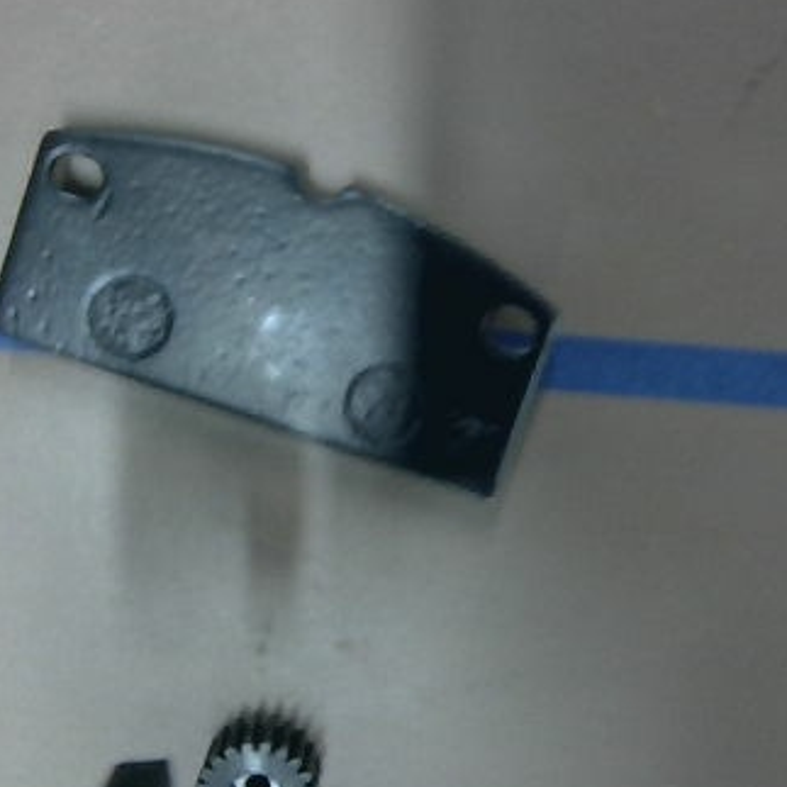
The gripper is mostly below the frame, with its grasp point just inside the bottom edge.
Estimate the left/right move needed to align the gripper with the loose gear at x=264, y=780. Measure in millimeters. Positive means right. -41
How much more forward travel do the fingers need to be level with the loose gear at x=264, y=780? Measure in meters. 0.048
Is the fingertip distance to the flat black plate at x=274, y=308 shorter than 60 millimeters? No
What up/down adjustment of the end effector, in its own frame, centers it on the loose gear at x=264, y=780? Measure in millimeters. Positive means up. -23
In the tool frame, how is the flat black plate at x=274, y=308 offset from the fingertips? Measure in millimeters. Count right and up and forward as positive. (-36, 66, 34)
